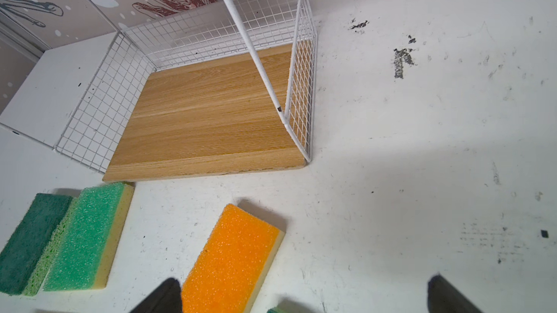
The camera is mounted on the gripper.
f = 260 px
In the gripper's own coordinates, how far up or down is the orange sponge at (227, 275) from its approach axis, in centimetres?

The TCP, moving up or down in the gripper's frame to center on the orange sponge at (227, 275), needs to go 13.1 cm down.

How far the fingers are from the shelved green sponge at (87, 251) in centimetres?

Looks like 33.5 cm.

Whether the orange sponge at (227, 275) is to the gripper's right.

no

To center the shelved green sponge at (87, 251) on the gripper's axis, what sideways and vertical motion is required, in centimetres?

It's 25.2 cm left and 15.6 cm down in the gripper's frame.

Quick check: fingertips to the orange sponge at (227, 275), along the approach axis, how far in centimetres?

About 10.6 cm along the axis.

